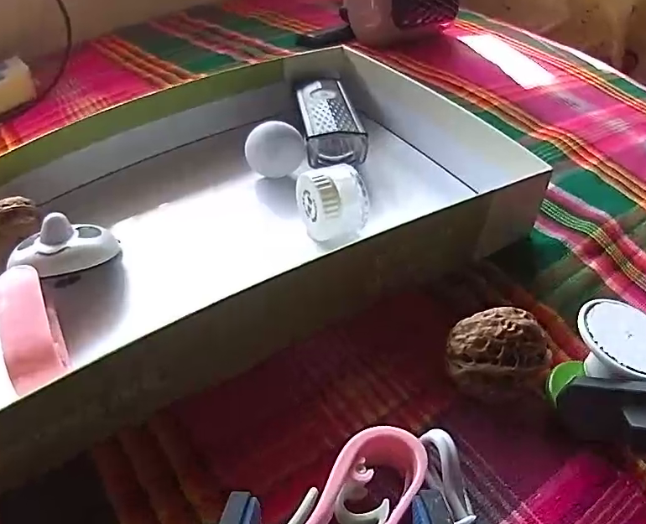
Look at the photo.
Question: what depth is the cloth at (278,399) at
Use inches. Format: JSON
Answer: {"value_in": 5.9}

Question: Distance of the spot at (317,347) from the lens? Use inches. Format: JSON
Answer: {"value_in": 6.5}

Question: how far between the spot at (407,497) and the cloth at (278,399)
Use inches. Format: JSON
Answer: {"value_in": 2.1}

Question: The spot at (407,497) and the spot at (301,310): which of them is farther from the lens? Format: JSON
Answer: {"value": "spot at (301,310)"}

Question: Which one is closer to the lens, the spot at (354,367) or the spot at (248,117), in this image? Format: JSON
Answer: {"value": "spot at (354,367)"}

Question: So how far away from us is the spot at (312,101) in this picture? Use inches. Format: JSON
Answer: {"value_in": 9.6}

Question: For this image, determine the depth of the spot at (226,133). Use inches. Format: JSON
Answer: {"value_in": 10.4}

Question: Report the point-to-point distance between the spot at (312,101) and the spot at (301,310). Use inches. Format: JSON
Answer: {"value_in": 5.1}

